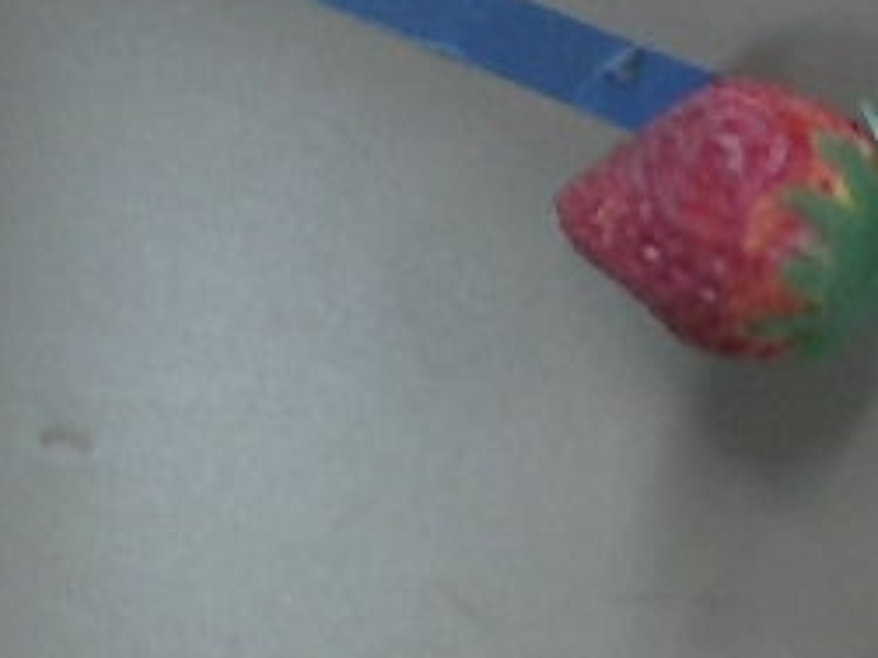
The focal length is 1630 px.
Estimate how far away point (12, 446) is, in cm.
21.8
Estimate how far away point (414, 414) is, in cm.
21.0
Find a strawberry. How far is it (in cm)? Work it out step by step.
Position in the image: (739, 211)
Opposite edges: (671, 109), (845, 338)
Apparent size = √((845 - 671)² + (338 - 109)²) = 288 px
Real size ≈ 3.2 cm
Distance from the camera = focal length · real size / apparent size = 1630 · 3.2 / 288 = 18.1 cm
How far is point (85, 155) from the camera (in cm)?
20.6
